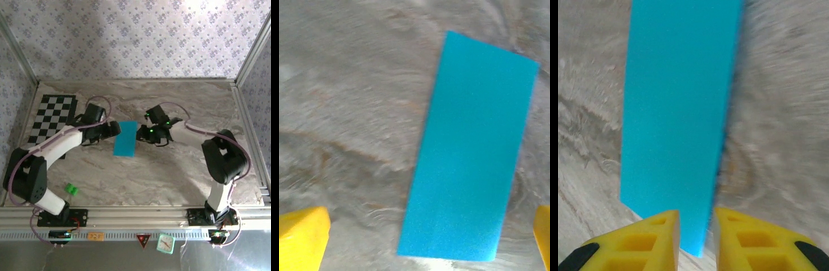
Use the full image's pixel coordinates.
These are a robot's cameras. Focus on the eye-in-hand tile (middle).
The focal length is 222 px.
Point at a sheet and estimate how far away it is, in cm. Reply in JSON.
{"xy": [470, 147], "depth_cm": 20.4}
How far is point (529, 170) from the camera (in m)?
0.232
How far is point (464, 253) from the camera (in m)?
0.206
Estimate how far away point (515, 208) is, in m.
0.228
